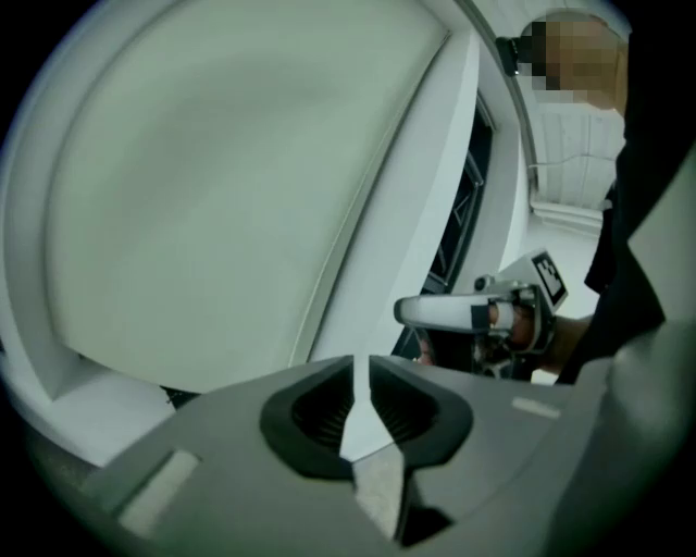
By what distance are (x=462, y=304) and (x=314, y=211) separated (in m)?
0.300

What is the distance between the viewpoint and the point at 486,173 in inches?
32.28

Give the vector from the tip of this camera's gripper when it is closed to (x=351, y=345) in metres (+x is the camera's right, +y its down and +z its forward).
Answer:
(-0.012, 0.093, 0.214)

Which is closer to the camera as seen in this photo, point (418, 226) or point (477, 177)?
point (418, 226)

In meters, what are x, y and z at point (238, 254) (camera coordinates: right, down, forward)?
(-0.207, -0.038, 0.258)

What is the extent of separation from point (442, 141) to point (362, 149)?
17.6 centimetres

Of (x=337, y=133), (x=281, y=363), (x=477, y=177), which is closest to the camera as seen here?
(x=337, y=133)

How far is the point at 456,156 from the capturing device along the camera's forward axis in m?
0.281

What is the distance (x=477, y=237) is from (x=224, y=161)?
3.761ft

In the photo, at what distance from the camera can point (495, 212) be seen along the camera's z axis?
764 mm

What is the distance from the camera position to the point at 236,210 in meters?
0.235

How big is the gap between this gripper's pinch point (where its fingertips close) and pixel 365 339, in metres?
0.202

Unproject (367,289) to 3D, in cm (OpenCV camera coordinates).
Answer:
(2.7, 3.0, 33.1)

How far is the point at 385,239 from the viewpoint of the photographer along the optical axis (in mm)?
326

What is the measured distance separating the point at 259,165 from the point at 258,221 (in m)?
0.100

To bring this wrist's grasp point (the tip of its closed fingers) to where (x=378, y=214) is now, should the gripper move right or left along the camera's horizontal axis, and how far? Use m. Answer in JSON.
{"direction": "right", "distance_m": 0.050}

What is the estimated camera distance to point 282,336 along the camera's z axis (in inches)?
13.63

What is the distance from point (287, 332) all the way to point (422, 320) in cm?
32.8

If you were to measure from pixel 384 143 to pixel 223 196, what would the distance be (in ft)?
1.249

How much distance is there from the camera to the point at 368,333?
0.299 meters

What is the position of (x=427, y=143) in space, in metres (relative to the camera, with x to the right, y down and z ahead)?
(0.168, -0.300, 0.293)

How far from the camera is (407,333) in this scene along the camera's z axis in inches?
40.67

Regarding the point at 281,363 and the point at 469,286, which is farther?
the point at 469,286

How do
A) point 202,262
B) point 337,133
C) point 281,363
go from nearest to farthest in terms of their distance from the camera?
point 202,262 < point 337,133 < point 281,363

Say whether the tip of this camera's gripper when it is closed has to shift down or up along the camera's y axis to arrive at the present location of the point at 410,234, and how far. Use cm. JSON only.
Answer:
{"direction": "up", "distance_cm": 12.7}

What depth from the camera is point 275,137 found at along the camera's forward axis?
0.227 meters

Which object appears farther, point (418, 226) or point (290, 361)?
point (290, 361)
